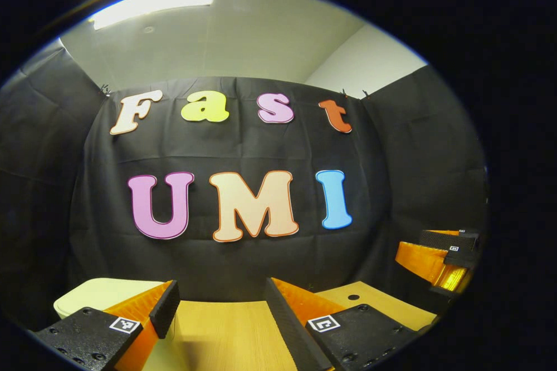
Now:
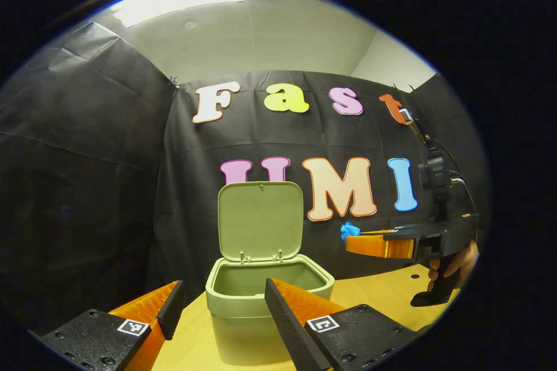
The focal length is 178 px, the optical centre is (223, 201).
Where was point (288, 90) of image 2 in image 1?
[211, 98]
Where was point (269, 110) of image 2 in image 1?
[184, 120]
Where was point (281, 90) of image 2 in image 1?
[203, 98]
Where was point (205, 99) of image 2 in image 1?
[126, 109]
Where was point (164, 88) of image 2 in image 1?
[93, 97]
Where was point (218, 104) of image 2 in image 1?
[136, 114]
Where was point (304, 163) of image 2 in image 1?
[212, 178]
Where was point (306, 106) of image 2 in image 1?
[225, 115]
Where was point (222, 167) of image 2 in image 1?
[129, 183]
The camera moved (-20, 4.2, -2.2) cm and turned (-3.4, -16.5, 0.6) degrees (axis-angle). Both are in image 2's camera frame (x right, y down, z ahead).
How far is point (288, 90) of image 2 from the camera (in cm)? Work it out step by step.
In image 1: (211, 98)
Lens distortion: too large to triangulate
Depth ≈ 72.1 cm
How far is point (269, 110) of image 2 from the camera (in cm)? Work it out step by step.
In image 1: (184, 120)
Lens distortion: too large to triangulate
Depth ≈ 74.8 cm
